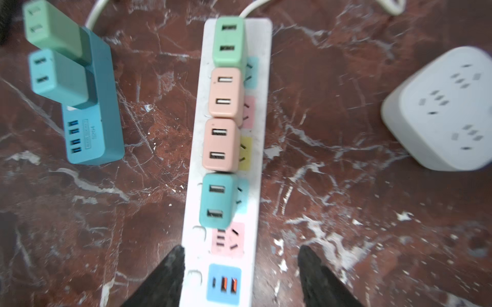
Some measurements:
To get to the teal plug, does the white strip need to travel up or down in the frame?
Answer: down
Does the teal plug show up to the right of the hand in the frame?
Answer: No.
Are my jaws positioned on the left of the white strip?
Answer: Yes.
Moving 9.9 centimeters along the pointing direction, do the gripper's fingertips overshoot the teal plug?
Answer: Yes.
